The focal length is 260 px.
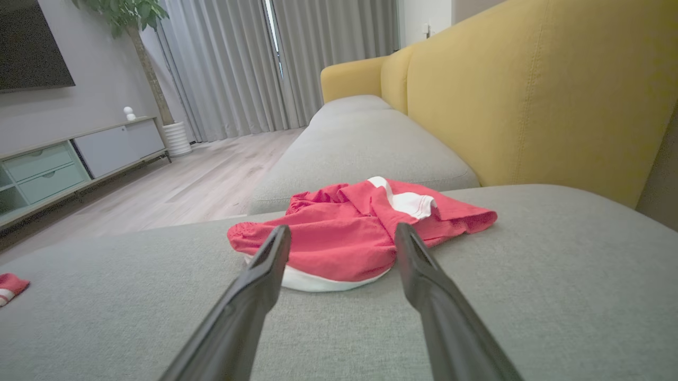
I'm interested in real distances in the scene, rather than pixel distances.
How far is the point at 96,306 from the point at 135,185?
246.4cm

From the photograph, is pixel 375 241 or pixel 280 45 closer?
pixel 375 241

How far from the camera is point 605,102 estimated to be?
1.441 feet

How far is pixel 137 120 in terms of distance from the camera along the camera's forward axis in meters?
2.396

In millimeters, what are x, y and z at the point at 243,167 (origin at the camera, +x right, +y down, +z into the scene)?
(-805, -376, 2200)

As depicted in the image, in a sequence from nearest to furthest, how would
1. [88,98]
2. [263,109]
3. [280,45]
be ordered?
[88,98] → [280,45] → [263,109]

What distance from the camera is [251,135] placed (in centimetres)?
367.8

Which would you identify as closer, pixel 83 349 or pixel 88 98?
pixel 83 349

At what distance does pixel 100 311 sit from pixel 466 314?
36.1cm

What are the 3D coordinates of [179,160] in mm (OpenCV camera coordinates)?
(-1762, -567, 2851)

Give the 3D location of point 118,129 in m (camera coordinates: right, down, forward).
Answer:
(-1.905, -0.716, 2.198)

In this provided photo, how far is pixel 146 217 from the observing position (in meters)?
1.525

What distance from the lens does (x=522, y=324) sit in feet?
0.641

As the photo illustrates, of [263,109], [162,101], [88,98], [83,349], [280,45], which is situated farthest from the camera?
[263,109]

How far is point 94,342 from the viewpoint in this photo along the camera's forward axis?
0.765 ft

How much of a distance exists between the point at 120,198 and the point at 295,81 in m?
2.421

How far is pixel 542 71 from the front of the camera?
17.16 inches

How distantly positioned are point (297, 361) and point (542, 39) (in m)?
0.597

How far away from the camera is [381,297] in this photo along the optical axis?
235mm

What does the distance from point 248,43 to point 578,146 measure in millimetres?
3709

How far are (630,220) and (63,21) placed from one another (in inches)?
143.80

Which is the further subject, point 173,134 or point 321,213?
point 173,134

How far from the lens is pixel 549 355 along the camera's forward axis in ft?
0.569
